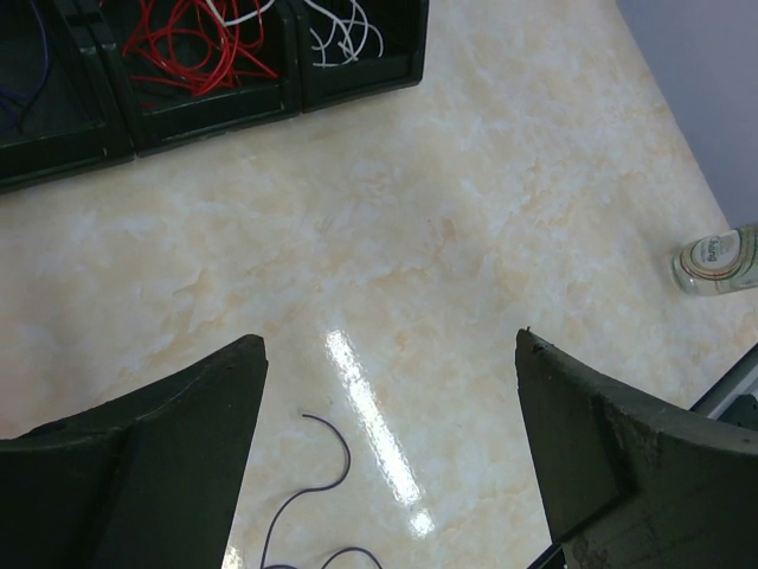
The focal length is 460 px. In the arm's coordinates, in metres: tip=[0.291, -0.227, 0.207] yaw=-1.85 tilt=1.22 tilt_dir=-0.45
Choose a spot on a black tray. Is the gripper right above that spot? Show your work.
Black tray: pixel (72, 133)
Spot straight below the gripper: (272, 391)
Gap right in the image ≈ -0.133 m
Gap up in the image ≈ 0.134 m
Image right, in the arm's axes = (cos(yaw), sin(yaw)) = (cos(-1.85), sin(-1.85)) = (-0.276, -0.961)
Image up, in the arm's axes = (-sin(yaw), cos(yaw)) = (0.961, -0.276)
Move = gap right × image right + gap up × image up = -0.133 × (-0.276, -0.961) + 0.134 × (0.961, -0.276) = (0.165, 0.091) m
New position = tip + move = (0.291, -0.227) + (0.165, 0.091) = (0.456, -0.136) m
Length of the move = √(0.165² + 0.091²) = 0.188 m
Lined up (within 0.02 m)? 0.188 ≥ 0.02, so no
